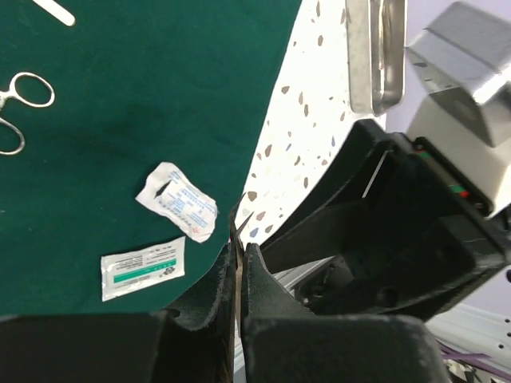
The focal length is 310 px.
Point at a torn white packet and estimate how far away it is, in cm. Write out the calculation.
Position in the image: (168, 195)
Opposite edges: (170, 219), (193, 185)
Size in the image = √((193 - 170)² + (219 - 185)²) = 41 px
Physical size ≈ 4.4 cm
Distance from the camera = focal length · physical size / size in the image = 310 · 4.4 / 41 = 33.3 cm
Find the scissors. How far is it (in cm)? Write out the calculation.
Position in the image: (17, 96)
Opposite edges: (24, 71), (27, 104)
Size in the image = √((27 - 24)² + (104 - 71)²) = 33 px
Physical size ≈ 2.4 cm
Distance from the camera = focal length · physical size / size in the image = 310 · 2.4 / 33 = 22.5 cm
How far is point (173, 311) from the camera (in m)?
0.07
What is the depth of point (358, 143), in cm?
16.2
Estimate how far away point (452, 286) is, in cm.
11.9
